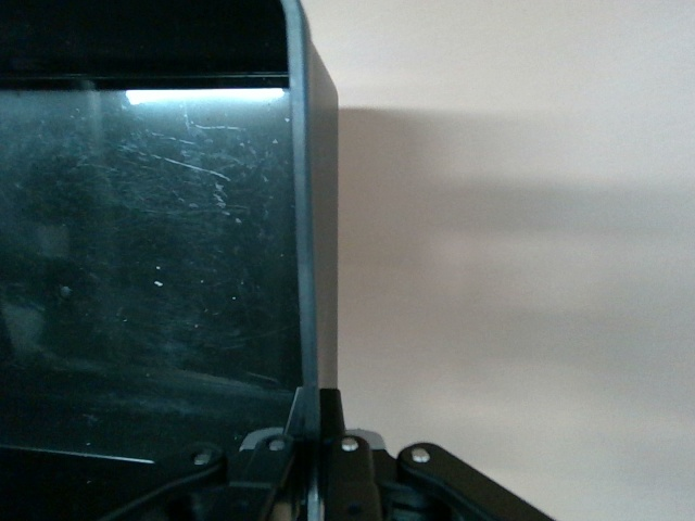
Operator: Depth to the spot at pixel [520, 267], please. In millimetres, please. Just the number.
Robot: 277
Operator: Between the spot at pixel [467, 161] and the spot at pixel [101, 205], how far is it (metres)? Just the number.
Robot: 0.205
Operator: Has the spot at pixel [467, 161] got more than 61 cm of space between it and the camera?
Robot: No.
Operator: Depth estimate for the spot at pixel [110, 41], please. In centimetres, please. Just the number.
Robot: 14.5
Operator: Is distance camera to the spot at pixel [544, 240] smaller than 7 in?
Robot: No.
